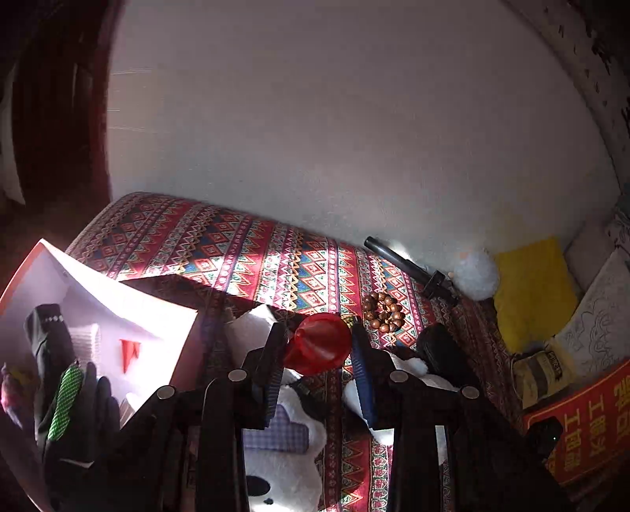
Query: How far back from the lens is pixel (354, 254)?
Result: I'd say 58.5 cm.
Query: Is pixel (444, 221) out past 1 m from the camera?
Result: Nope
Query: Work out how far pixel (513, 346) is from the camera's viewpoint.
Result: About 54.2 cm from the camera.
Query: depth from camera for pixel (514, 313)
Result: It's about 56.1 cm away.
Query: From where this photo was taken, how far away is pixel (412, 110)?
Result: 43.6 cm from the camera.
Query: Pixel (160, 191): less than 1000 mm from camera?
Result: Yep
